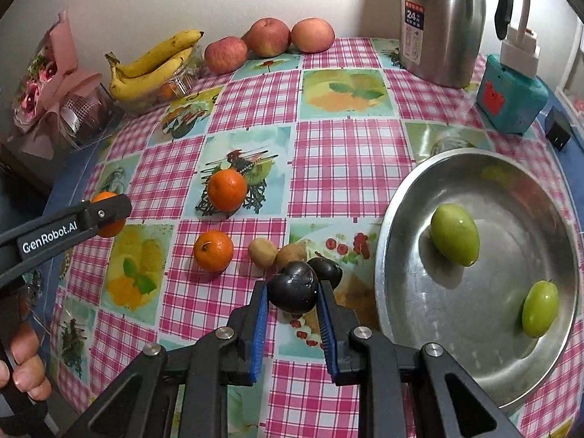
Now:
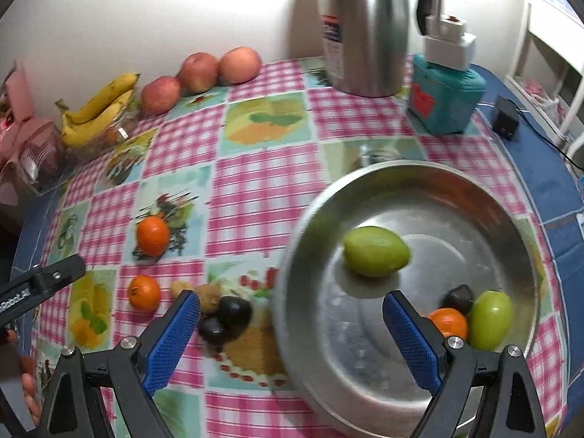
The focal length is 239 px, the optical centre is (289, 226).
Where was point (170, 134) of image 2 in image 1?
[240, 92]
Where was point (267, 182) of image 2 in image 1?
[353, 150]
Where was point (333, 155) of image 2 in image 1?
[415, 134]
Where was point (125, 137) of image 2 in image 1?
[184, 93]
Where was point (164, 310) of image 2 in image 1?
[233, 270]
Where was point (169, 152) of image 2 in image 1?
[240, 109]
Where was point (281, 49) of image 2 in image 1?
[352, 26]
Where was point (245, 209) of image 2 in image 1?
[331, 173]
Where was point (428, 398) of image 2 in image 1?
[484, 375]
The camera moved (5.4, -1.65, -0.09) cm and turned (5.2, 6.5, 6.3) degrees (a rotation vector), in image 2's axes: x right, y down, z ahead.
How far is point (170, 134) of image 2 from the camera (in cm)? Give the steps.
Match in image 1: (240, 92)
Lens distortion: too large to triangulate
Depth by eye ≈ 31.6 cm
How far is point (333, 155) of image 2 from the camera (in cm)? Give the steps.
Match in image 1: (415, 134)
Lens distortion: too large to triangulate
Depth by eye ≈ 24.5 cm
